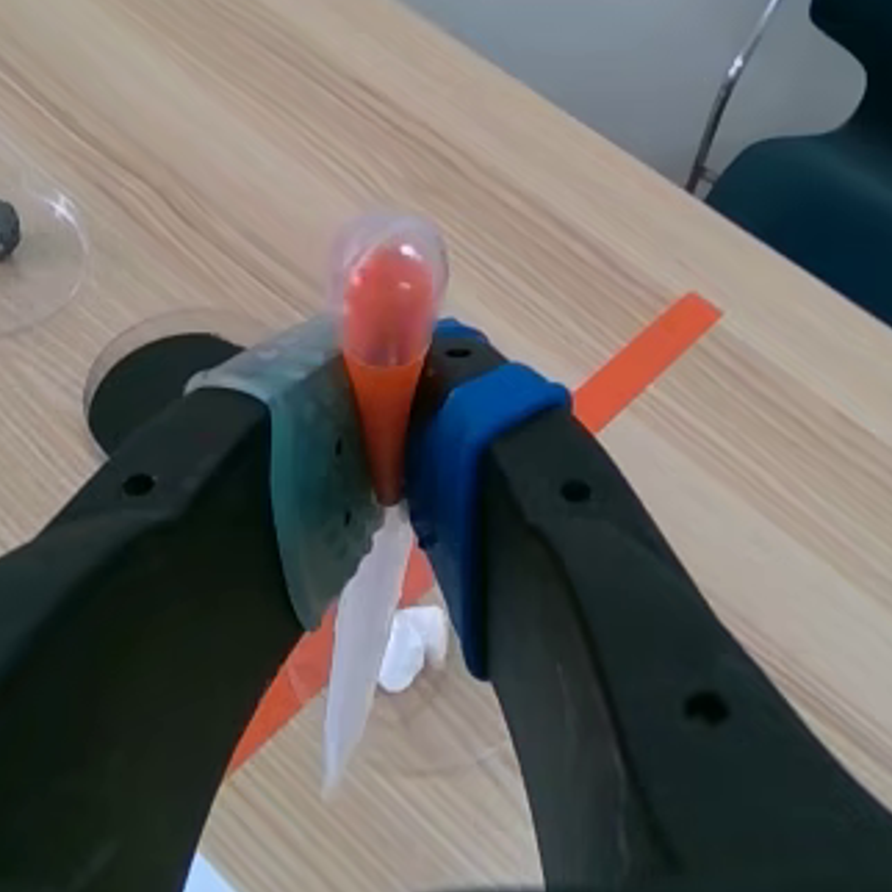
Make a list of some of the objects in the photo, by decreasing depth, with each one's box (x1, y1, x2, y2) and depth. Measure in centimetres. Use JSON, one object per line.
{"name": "white object", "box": [377, 607, 449, 693], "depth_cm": 35.5}
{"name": "clear plastic dish", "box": [283, 632, 510, 776], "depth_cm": 35.1}

